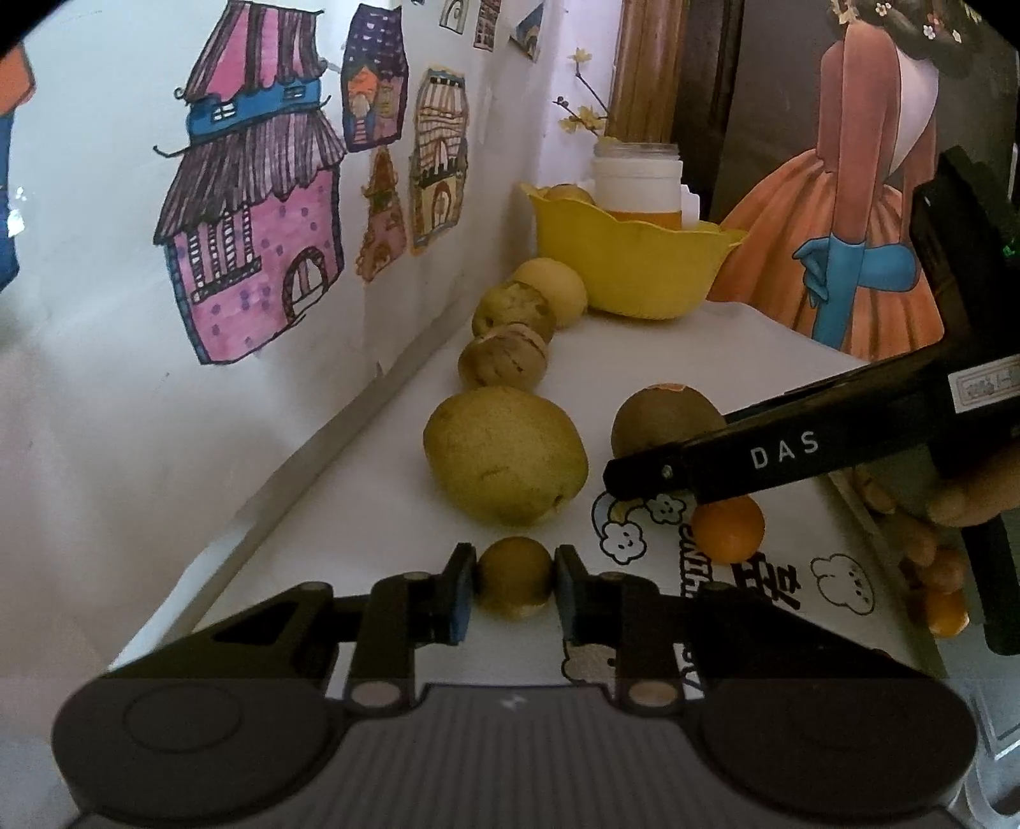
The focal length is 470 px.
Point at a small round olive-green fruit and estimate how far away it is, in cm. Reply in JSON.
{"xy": [515, 568], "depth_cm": 13.9}
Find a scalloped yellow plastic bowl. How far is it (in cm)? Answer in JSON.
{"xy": [639, 269], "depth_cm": 35.7}
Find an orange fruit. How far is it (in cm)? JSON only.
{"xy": [727, 530], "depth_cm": 17.7}
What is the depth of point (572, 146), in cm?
42.3
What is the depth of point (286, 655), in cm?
6.5
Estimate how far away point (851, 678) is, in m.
0.053
